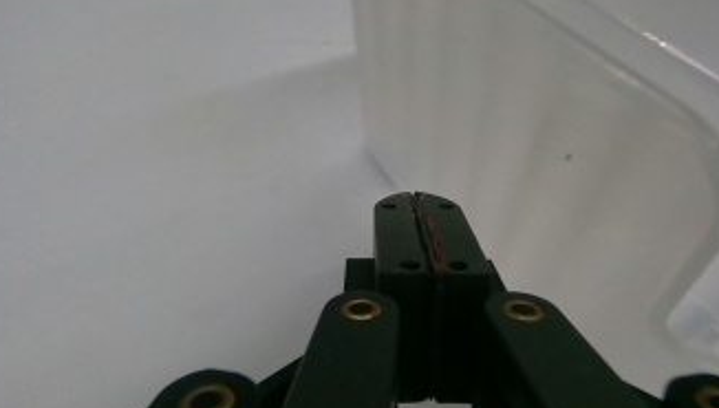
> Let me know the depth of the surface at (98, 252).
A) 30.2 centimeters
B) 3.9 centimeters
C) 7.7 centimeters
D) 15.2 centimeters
D
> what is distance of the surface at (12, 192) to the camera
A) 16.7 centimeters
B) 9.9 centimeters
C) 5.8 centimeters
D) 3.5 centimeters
A
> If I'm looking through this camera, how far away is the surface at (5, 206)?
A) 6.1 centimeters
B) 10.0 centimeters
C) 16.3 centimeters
C
